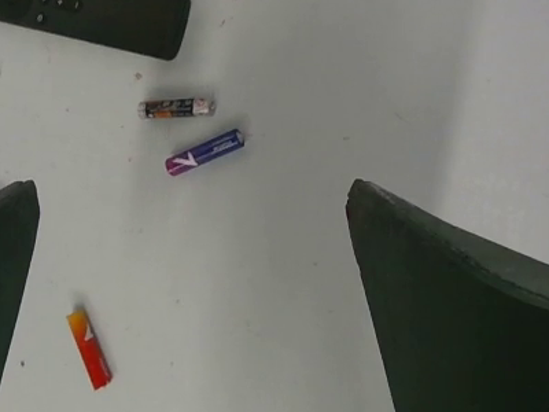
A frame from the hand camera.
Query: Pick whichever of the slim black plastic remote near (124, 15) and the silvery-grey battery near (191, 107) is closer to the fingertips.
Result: the silvery-grey battery
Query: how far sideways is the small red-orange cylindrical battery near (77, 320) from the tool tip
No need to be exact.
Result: 7 cm left
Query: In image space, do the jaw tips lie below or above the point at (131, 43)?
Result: below
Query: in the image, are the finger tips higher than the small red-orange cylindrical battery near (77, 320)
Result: yes
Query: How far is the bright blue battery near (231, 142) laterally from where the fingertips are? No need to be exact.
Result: 2 cm right
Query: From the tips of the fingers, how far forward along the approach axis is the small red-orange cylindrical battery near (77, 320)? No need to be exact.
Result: approximately 3 cm
